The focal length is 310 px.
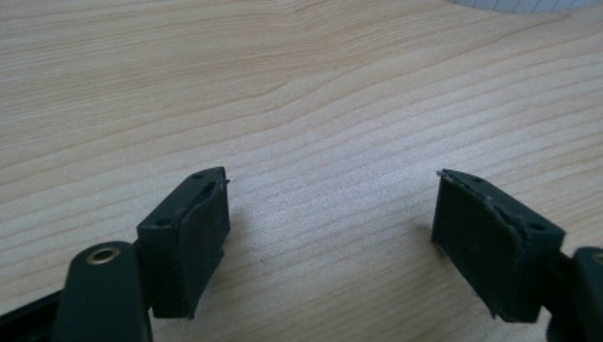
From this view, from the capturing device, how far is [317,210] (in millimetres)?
109

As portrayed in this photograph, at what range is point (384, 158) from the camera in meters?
0.119

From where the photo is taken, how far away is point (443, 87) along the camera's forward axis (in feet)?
0.452

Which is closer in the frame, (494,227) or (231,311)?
(494,227)

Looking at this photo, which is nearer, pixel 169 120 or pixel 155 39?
pixel 169 120

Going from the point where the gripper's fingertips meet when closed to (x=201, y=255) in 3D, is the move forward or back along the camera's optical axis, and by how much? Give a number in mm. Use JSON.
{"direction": "back", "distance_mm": 40}

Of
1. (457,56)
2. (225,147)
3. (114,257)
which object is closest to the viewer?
(114,257)

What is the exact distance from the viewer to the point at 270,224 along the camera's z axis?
107 mm

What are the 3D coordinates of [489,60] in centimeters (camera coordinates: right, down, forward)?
(9.0, -5.3, 14.6)

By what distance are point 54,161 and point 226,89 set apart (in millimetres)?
73

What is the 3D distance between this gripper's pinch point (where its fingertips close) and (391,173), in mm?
25

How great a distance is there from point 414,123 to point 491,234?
0.068 m

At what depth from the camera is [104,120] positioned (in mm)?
129

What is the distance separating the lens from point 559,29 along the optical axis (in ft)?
0.516

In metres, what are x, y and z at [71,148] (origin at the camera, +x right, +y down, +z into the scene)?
(-0.091, -0.009, 0.121)

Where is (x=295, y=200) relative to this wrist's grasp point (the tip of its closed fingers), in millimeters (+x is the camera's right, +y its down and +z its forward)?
(-12, 3, -2)

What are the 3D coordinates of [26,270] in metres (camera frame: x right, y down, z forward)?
(-0.089, 0.032, 0.099)

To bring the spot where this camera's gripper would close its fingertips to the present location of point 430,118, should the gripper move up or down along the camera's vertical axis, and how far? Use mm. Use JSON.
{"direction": "up", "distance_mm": 29}

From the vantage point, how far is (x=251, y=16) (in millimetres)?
162

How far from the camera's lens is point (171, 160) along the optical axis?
119mm

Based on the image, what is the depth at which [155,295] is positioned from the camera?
0.220 feet

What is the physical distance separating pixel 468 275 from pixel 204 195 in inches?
2.74

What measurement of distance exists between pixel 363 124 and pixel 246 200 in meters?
0.056

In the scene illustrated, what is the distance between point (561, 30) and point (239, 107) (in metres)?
0.167

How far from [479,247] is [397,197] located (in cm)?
4.0

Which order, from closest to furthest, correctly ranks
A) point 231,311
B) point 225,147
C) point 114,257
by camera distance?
point 114,257 < point 231,311 < point 225,147
